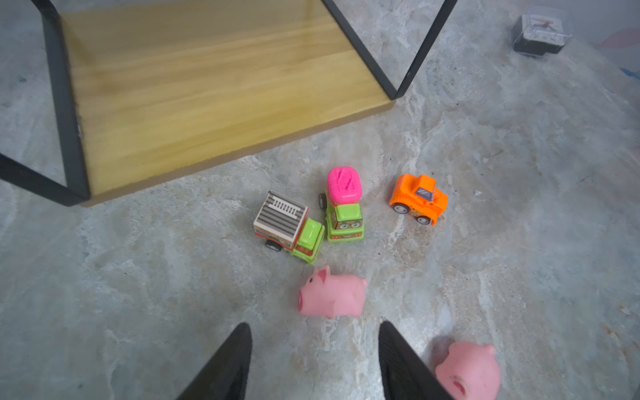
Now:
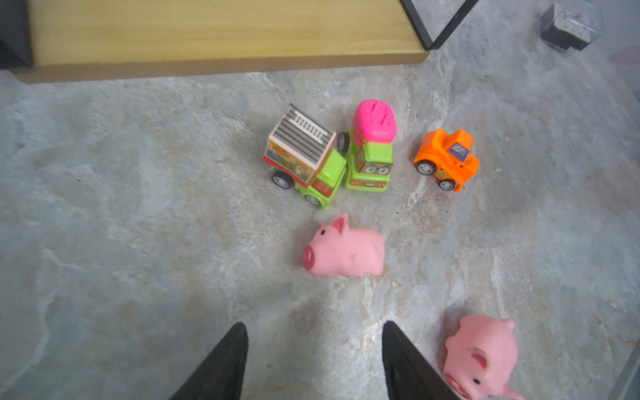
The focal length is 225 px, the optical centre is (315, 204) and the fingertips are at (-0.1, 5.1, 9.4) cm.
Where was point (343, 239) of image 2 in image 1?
[325, 288]
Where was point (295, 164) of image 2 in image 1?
[277, 237]
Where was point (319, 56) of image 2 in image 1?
[296, 132]
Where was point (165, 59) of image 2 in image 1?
[176, 167]
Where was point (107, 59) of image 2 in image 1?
[138, 178]
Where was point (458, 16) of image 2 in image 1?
[414, 66]
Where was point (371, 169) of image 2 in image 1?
[344, 225]
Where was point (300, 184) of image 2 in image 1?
[287, 248]
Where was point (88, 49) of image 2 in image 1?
[124, 174]
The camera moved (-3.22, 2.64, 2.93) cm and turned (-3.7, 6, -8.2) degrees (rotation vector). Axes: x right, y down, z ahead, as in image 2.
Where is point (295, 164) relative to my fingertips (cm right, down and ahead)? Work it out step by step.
Same point in image 1: (277, 237)
Lens distortion: small, but non-square pixels can throw off triangulation
Depth by eye ≈ 11.7 cm
Right of the camera = (x − centre x) × depth / focal length = (295 − 315) × 11.7 / 225 = -1.0 cm
Down from the camera = (y − centre y) × depth / focal length = (164 − 204) × 11.7 / 225 = -2.1 cm
From the fingertips = (right, down, depth) − fingertips = (-1.0, -2.1, 11.7) − (-0.1, 5.1, 9.4) = (-0.9, -7.2, 2.3) cm
Between the fingers? no
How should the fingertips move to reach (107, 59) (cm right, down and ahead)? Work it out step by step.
Same point in image 1: (138, 178)
Lens distortion: small, but non-square pixels can throw off triangulation
Depth by eye ≈ 12.6 cm
Right of the camera ≈ -11.6 cm
Down from the camera ≈ -7.6 cm
From the fingertips = (right, down, depth) − fingertips = (-11.6, -7.6, 12.6) − (-0.1, 5.1, 9.4) = (-11.5, -12.7, 3.2) cm
Between the fingers? no
